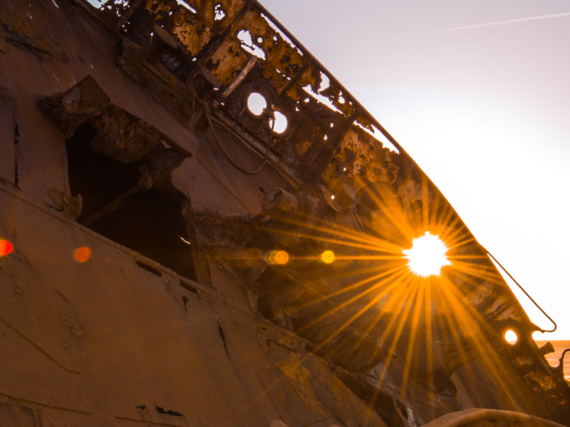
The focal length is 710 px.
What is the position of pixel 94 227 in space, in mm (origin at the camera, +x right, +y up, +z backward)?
(-1353, -90, -5129)

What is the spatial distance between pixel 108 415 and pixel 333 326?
2.47 meters

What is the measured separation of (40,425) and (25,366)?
10.2 inches

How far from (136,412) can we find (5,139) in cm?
163

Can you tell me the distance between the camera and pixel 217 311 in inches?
173

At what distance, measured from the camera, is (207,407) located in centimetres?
369

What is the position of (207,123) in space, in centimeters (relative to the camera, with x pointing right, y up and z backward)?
(-72, 85, -665)

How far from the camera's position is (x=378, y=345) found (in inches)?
218

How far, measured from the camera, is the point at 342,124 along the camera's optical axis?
7230 millimetres

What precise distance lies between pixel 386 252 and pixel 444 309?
1300 mm

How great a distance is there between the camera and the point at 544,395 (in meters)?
8.30

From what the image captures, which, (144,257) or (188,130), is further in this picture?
(188,130)

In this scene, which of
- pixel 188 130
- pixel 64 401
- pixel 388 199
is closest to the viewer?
pixel 64 401

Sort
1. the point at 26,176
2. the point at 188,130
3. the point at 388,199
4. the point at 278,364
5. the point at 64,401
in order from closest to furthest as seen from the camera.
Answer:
the point at 64,401, the point at 26,176, the point at 278,364, the point at 188,130, the point at 388,199

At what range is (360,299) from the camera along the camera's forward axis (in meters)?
5.81

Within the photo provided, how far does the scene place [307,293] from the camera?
523 centimetres

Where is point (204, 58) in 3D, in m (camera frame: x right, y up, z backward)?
(-0.74, 1.45, -6.53)

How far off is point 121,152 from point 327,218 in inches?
60.5

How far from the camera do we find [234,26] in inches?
260

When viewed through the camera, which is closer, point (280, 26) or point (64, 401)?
point (64, 401)

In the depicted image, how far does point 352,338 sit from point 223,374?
5.29 ft

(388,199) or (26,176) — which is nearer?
(26,176)

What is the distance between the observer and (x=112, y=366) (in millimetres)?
3305
